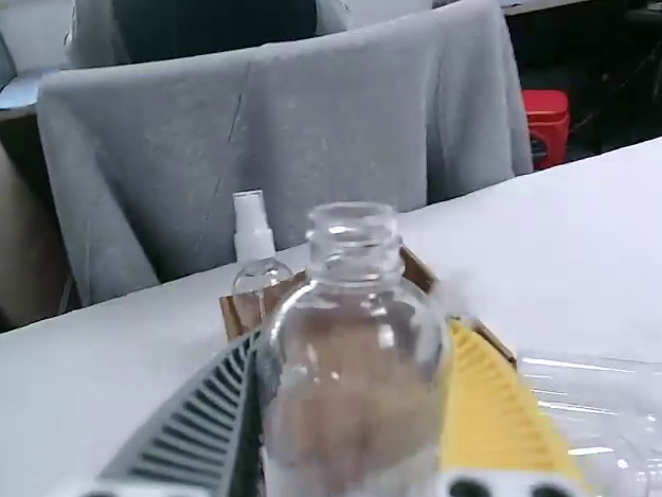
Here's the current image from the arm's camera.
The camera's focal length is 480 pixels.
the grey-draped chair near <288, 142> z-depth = 45.3 cm
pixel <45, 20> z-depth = 159.5 cm
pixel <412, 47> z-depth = 46.2 cm
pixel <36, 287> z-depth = 116.3 cm
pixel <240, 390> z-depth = 9.7 cm
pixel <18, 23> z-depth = 156.9 cm
